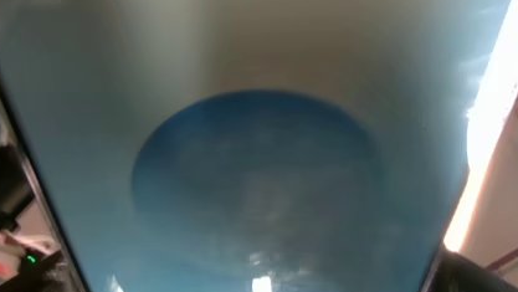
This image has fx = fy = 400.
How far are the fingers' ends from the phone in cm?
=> 5.4 cm
